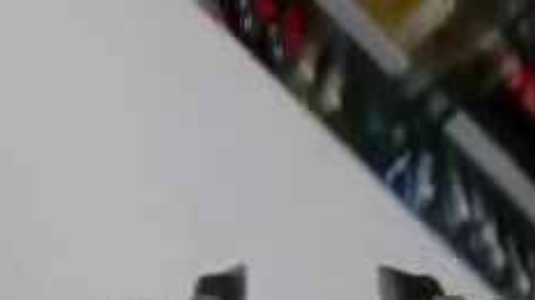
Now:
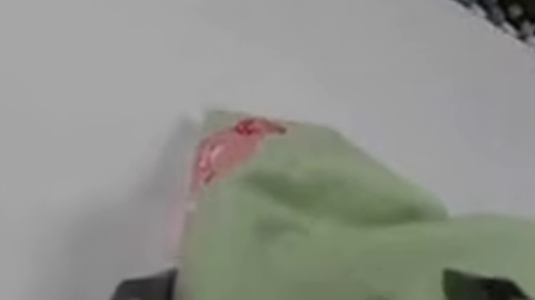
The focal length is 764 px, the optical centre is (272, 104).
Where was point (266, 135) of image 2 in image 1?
out of view
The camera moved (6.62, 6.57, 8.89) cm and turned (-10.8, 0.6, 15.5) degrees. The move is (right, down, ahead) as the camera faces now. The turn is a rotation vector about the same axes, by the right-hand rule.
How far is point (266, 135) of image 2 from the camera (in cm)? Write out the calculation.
In image 1: out of view, so can't triangulate
Depth ≈ 29.9 cm
